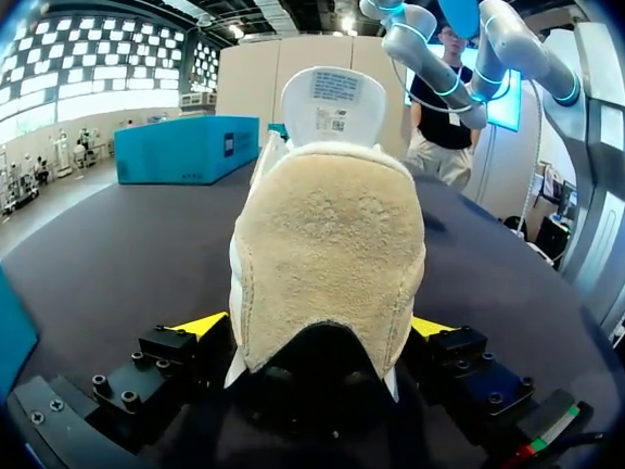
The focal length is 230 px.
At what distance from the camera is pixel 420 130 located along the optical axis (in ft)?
3.571

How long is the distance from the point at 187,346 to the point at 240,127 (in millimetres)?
580

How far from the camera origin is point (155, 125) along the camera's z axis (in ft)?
1.179

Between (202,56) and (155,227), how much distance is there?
7.028 m

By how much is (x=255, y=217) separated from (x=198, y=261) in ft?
0.592

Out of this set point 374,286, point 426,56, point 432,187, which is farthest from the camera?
point 432,187

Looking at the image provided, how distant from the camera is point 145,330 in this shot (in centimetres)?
12.3

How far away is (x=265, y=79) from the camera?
79.76 inches

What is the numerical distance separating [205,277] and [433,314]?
0.649ft

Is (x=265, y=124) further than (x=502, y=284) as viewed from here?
Yes

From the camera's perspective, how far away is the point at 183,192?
1.242 feet

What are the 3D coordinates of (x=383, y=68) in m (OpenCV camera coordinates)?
(0.667, -1.555, 1.672)

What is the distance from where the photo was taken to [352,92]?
12.3cm

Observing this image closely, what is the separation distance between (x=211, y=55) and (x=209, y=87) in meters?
1.041

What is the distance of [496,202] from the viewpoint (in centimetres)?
197.9

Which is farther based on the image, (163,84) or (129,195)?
(163,84)

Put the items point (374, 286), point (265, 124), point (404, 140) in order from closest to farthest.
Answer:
point (374, 286) → point (404, 140) → point (265, 124)

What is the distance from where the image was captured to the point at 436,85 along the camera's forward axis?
0.479 metres

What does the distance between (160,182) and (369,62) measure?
2156 millimetres

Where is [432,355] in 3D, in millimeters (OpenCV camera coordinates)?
(41, 42, 64)

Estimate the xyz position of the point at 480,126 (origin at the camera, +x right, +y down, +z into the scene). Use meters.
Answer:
(0.580, -0.371, 0.570)

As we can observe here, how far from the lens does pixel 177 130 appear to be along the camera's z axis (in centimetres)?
36.8

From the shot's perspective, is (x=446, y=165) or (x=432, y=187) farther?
(x=446, y=165)
